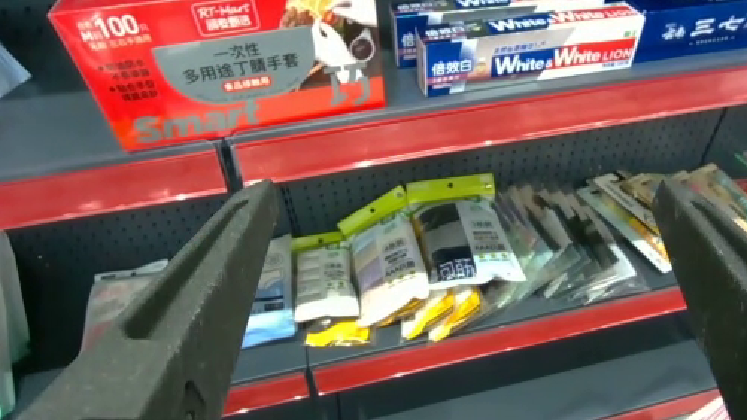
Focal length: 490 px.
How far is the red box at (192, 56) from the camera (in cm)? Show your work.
Real size ≈ 22.7 cm
Opposite edges: (80, 70), (377, 34)
Apparent size = √((377 - 80)² + (70 - 34)²) = 299 px
Depth = focal length × real size / apparent size = 490 × 22.7 / 299 = 37.2 cm
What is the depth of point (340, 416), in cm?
100.9
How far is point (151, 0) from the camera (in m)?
0.355
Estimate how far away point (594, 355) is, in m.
1.066
